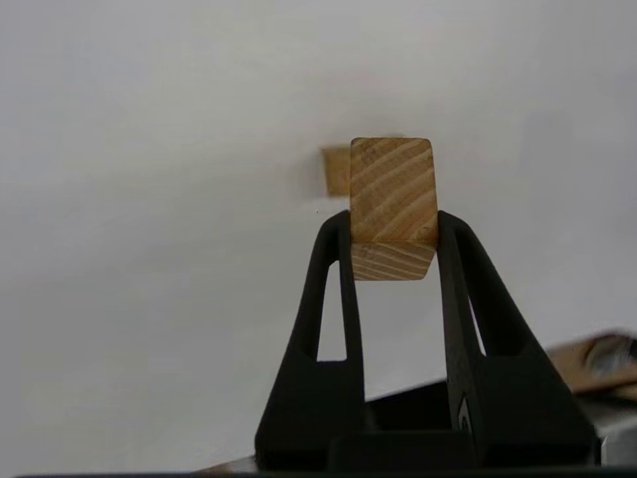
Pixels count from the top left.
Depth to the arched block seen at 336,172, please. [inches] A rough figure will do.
12 in or so.
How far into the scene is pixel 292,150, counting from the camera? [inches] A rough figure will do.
Pixel 292,150 sits about 13 in away.
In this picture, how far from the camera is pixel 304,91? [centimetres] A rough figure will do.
It's about 31 cm away.
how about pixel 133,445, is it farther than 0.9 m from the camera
No.
